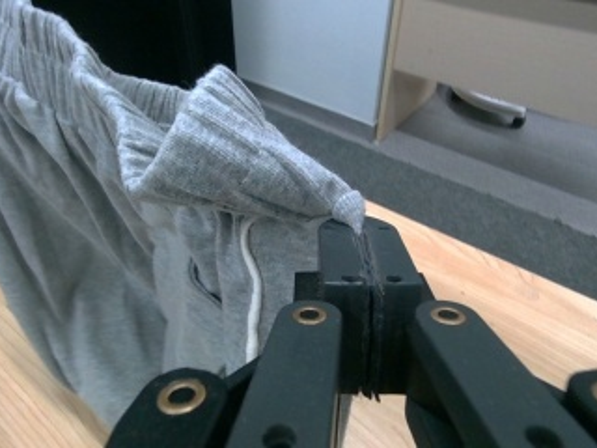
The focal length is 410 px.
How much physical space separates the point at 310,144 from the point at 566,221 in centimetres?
100.1

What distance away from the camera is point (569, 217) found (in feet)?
4.503

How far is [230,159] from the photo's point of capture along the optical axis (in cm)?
13.3

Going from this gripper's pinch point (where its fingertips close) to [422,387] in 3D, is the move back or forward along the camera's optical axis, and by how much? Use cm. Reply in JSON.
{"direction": "back", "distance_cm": 4.2}

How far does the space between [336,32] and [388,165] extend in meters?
0.551

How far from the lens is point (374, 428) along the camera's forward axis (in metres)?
0.326

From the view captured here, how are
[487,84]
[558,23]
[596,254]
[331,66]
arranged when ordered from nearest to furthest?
[558,23] < [596,254] < [487,84] < [331,66]

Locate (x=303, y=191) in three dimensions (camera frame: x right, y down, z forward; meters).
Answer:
(0.002, -0.011, 0.136)

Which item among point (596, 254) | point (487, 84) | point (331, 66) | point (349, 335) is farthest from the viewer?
point (331, 66)

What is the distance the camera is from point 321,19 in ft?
5.143

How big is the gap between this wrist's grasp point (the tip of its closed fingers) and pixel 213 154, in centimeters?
5.4

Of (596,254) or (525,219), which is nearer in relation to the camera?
(596,254)

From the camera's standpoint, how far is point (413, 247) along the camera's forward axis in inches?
18.64

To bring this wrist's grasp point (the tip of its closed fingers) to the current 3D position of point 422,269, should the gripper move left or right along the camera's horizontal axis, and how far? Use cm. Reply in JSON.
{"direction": "right", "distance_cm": 12.5}

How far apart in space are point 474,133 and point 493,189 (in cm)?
40.0

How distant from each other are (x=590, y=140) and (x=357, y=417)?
1.948 meters

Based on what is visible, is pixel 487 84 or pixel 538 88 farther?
pixel 487 84

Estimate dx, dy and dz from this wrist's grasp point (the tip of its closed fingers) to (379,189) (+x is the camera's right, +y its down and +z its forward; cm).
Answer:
(28.8, -13.4, 137.7)

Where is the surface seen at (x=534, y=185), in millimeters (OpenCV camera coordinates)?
(903, -146, 1500)

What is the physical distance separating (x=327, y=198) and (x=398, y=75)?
161.7 cm

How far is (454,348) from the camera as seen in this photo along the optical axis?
2.39 inches

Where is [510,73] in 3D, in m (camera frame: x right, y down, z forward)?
(0.692, -0.491, 1.283)

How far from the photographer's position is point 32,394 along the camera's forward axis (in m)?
0.352

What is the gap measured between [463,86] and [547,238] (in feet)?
1.953

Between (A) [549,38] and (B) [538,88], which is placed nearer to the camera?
(A) [549,38]

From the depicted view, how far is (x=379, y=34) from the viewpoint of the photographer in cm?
145.3

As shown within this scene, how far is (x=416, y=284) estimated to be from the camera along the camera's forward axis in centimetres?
7.9
